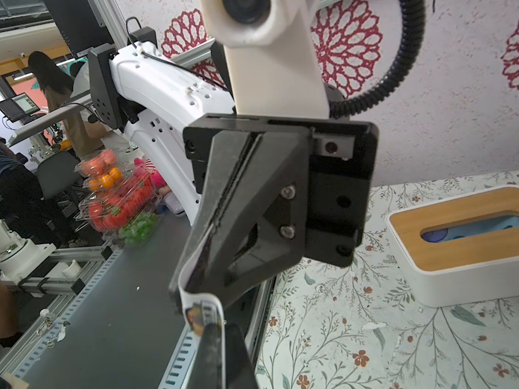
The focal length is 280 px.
Suppose the gripper grabbed at its current spot and missed the wooden lid; from the camera's view, was the wooden lid to the left or right of the miss?
Options: left | right
right
If this photo were flipped left to right, which half would the wooden lid appear in, left or right?
Options: right | left
left
